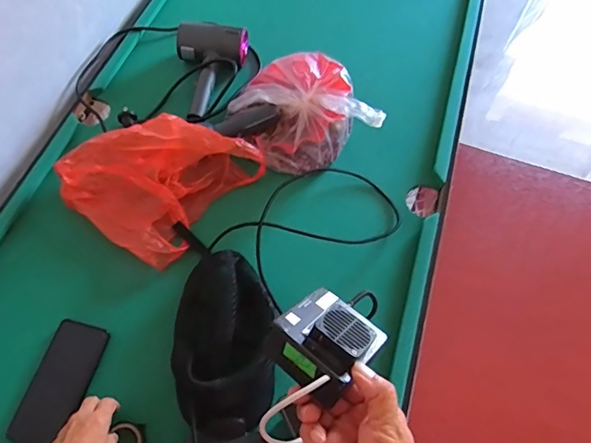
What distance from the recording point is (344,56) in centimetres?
127.7

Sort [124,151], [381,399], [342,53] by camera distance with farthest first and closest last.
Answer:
[342,53], [124,151], [381,399]

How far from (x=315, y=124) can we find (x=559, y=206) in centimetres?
48.9

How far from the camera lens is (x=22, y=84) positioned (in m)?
0.706

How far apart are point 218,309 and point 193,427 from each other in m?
0.148

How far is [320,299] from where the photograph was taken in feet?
1.303

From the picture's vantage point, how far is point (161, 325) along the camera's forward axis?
2.068 feet

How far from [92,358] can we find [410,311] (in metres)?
0.441

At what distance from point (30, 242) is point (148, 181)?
20.8 centimetres

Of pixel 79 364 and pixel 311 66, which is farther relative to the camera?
pixel 311 66

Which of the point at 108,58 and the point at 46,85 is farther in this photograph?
the point at 108,58

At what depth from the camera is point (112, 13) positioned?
2.990 ft

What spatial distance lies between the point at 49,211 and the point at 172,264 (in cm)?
22.8

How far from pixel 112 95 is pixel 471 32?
2.323 feet

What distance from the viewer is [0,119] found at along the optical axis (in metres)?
0.677

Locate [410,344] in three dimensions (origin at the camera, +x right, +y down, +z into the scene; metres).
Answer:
(0.153, 0.165, 0.620)

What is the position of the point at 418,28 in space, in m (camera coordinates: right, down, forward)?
(0.306, -0.487, 1.170)

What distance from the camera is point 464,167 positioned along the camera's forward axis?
913 millimetres

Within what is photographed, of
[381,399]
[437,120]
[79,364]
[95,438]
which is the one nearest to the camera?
[381,399]

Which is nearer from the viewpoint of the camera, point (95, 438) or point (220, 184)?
point (95, 438)

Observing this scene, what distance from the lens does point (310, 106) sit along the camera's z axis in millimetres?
766

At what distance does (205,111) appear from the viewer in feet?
2.719

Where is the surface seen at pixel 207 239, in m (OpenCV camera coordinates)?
(-0.137, 0.029, 0.697)
